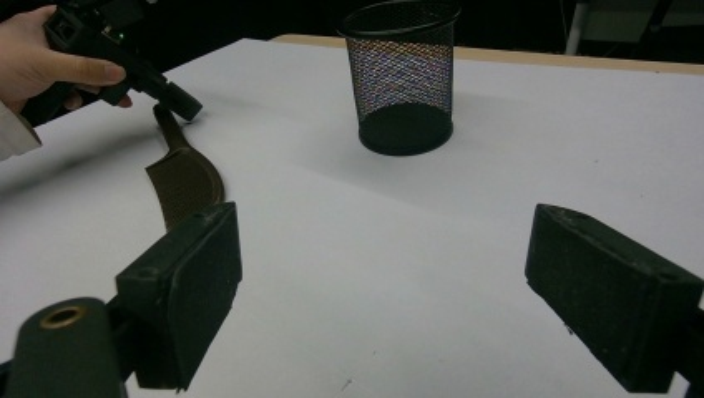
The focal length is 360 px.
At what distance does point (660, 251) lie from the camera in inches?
7.54

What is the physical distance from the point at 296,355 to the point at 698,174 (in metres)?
0.272

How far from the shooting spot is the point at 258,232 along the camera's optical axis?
24.9 centimetres

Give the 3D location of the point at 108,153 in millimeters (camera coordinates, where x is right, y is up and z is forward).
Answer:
(-252, 46, 373)

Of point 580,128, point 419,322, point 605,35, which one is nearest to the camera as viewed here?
point 419,322

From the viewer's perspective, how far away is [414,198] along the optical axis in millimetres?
253

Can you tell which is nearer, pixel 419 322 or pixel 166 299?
pixel 166 299

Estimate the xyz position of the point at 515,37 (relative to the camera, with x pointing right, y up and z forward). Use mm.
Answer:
(718, 704, 1569)

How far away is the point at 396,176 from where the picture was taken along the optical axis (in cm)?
27.4

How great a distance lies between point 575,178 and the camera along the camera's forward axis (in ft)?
0.802

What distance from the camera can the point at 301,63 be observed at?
501 millimetres

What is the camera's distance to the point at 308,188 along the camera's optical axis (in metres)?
0.279

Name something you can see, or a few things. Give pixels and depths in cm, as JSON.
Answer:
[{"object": "spatula", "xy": [183, 178], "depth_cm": 30.5}, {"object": "cup", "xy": [402, 78], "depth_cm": 25.4}]

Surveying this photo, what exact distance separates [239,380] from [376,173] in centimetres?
17.0

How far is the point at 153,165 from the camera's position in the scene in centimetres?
33.3

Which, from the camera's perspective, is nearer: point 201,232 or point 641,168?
point 201,232

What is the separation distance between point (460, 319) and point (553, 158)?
0.156 metres

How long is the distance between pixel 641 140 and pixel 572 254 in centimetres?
25.5
